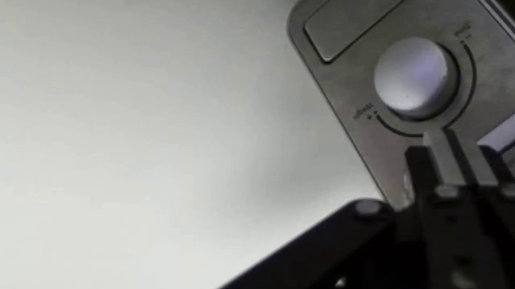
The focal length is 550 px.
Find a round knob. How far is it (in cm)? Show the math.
Location: (414, 72)
Endpoints: (384, 52), (447, 104)
Apparent size = √((447 - 384)² + (104 - 52)²) = 82 px
True size ≈ 3.2 cm
Depth = focal length · true size / apparent size = 550 · 3.2 / 82 = 21.5 cm
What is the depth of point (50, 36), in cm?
22.7
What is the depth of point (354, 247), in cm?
10.7
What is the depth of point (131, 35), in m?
0.246
